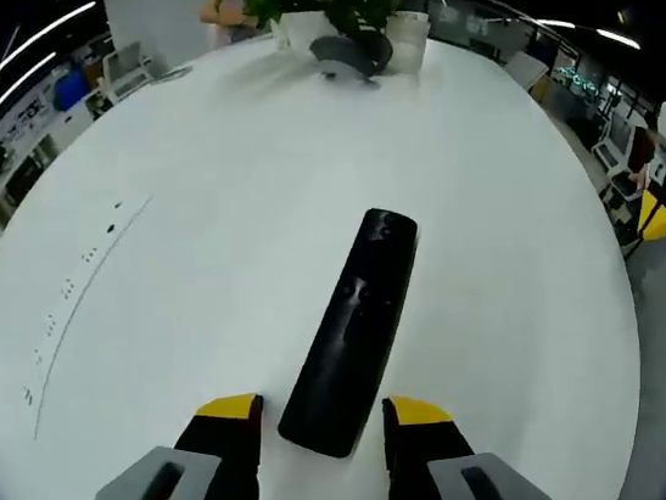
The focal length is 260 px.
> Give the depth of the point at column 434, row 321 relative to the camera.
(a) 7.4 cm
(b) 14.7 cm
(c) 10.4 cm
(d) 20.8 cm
b
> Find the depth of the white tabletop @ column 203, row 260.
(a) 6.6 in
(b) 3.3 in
a
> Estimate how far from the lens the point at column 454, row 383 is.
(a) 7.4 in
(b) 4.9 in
b
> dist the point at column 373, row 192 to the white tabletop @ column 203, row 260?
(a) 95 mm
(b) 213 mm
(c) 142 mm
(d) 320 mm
c
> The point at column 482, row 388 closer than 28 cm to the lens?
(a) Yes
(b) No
a
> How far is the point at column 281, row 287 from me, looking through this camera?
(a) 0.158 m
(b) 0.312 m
a
